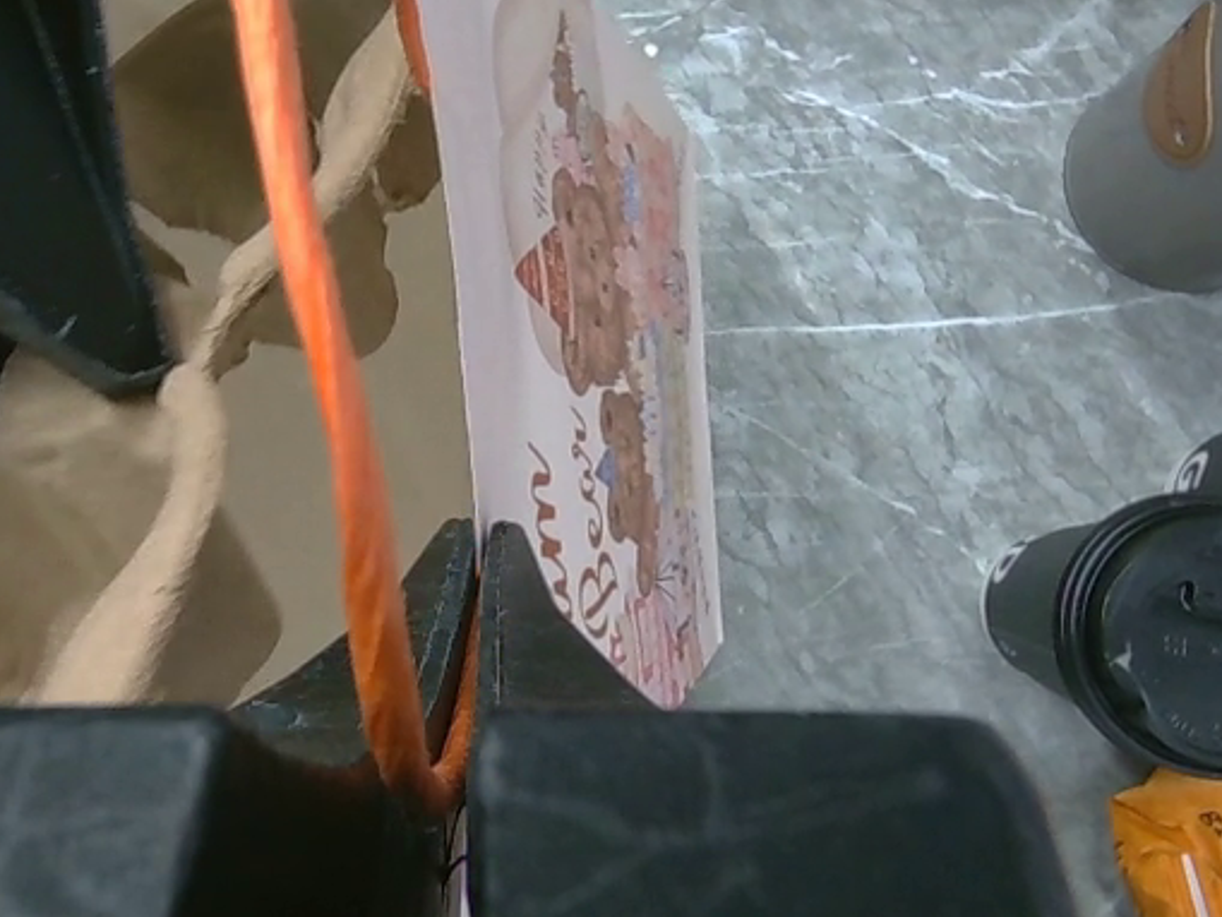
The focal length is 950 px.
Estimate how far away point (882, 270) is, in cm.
42.9
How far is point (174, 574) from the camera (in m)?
0.12
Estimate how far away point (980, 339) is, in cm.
42.2
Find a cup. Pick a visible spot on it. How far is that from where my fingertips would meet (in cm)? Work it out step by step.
Where the fingertips would meet: pixel (483, 544), depth ≈ 14.9 cm
Cup: pixel (1131, 613), depth ≈ 29.0 cm
Forward = object depth − fingertip depth = 29.0 − 14.9 = 14.1 cm
Right of the fingertips ≈ 19.6 cm
Down from the fingertips ≈ 3.9 cm
Straight-line distance = √(forward² + right² + down²) = √(14.1² + 19.6² + 3.9²) = 24.5 cm
